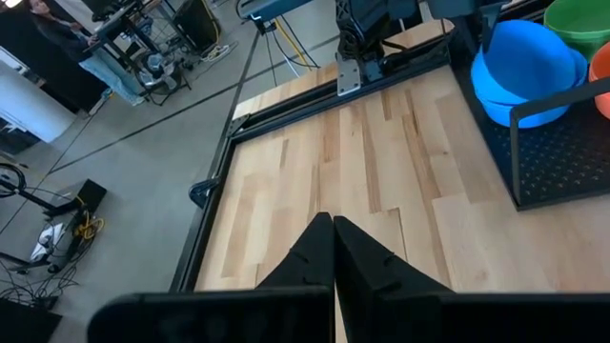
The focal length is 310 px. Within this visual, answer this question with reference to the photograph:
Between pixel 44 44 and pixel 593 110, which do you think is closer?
pixel 593 110

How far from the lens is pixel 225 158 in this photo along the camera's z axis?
710 mm

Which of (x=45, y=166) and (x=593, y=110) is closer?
(x=593, y=110)

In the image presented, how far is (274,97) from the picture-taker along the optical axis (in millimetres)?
801

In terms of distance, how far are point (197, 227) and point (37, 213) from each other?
3.75 m

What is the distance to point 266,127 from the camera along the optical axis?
71.2cm

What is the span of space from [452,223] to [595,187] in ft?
0.49

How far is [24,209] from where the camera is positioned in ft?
11.62

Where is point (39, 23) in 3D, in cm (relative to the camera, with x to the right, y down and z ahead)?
(-320.6, -180.8, 365.8)

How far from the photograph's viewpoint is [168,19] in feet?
13.35

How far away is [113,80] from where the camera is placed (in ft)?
13.29

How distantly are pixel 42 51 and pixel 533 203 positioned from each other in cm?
585.9

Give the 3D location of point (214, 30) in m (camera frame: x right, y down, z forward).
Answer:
(-1.330, -2.058, 4.401)

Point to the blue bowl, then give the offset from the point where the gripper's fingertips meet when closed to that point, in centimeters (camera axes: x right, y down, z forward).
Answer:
(526,58), offset (27.2, -16.8, 28.4)

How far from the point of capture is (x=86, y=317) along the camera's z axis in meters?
2.10

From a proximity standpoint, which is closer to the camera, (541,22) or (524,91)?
(524,91)

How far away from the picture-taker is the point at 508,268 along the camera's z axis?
1.067 ft

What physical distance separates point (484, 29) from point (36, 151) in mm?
6919
